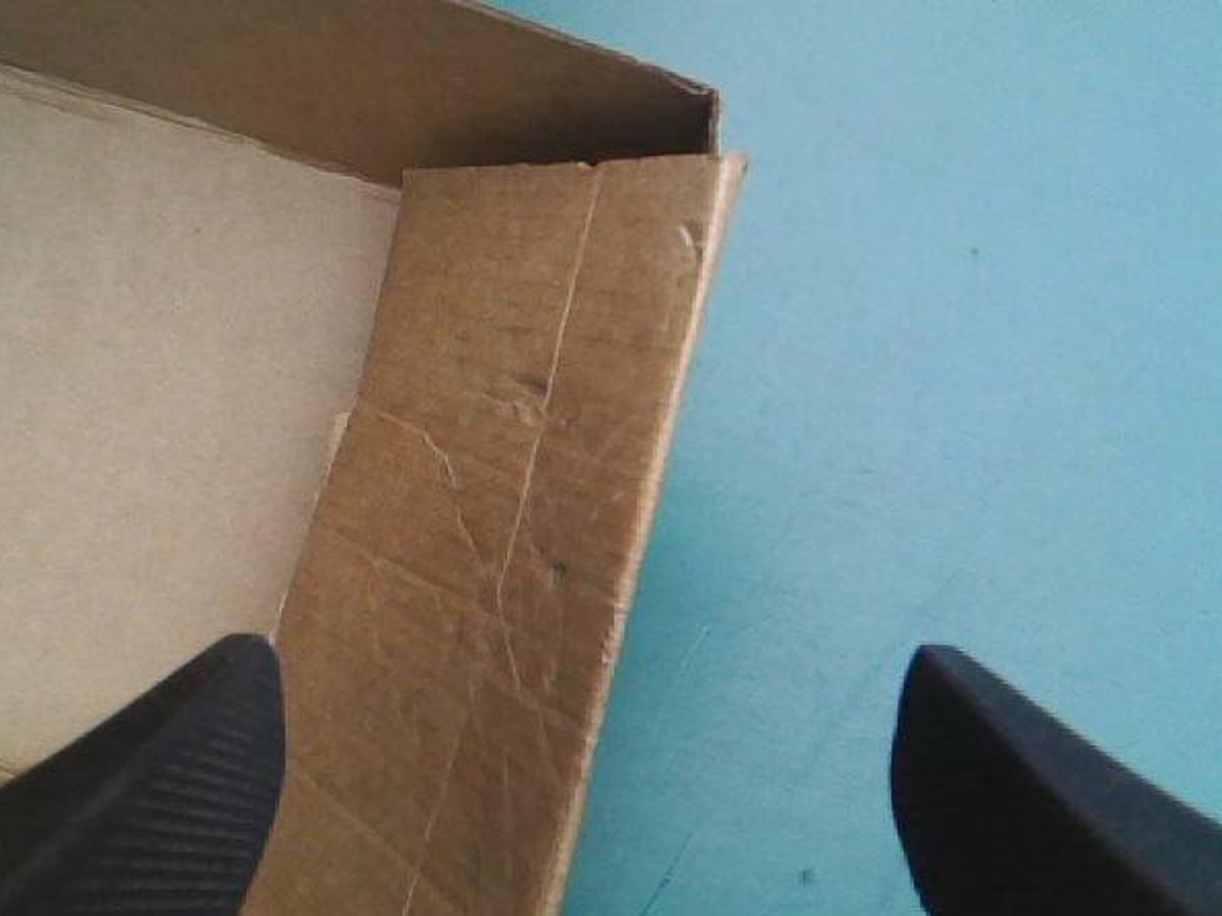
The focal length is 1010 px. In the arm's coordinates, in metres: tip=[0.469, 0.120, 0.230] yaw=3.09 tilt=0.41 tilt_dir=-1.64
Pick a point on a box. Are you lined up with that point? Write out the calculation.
Box: at (214, 214)
Where the gripper would land: (585, 670)
Offset right in the image ≈ -0.095 m
Offset up in the image ≈ 0.096 m
Image right, in the arm's axes = (cos(yaw), sin(yaw)) = (cos(3.09), sin(3.09)) = (-0.999, 0.052)
Image up, in the arm's axes = (-sin(yaw), cos(yaw)) = (-0.052, -0.999)
Move = offset right × image right + offset up × image up = -0.095 × (-0.999, 0.052) + 0.096 × (-0.052, -0.999) = (0.090, -0.101) m
Target = tip + move = (0.469, 0.120) + (0.090, -0.101) = (0.559, 0.019) m
Length of the move = √(0.090² + (-0.101)²) = 0.135 m
Lined up (within 0.02 m)? 0.135 ≥ 0.02, so no
